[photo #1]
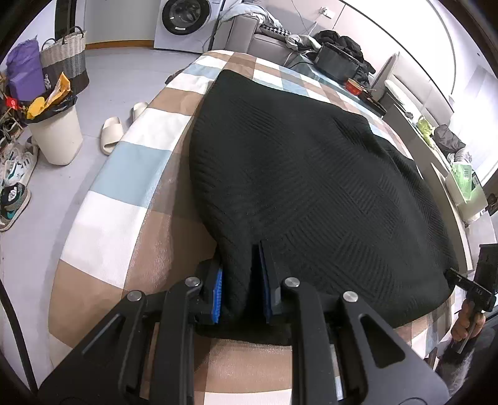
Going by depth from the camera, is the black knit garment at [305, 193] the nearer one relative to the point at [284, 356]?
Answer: No.
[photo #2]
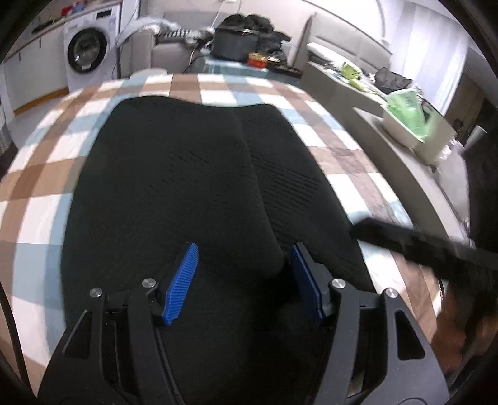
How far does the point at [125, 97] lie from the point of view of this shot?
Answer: 329 mm.
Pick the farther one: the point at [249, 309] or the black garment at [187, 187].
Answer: The black garment at [187, 187].
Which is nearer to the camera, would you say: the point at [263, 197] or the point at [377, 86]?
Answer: The point at [263, 197].
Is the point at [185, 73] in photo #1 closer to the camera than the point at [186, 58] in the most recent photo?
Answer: Yes.
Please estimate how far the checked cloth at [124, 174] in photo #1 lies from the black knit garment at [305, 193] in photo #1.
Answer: 179 mm.
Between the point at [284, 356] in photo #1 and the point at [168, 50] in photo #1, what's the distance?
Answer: 2796 mm.
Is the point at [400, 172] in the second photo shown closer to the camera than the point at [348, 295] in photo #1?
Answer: No.
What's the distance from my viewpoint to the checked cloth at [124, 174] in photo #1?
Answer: 160 mm.
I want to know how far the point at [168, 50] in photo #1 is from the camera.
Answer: 1816 mm.
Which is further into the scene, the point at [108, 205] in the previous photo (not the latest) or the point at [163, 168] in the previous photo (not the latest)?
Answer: The point at [163, 168] in the previous photo (not the latest).
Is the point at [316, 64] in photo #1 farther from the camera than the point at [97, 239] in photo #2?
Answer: Yes.
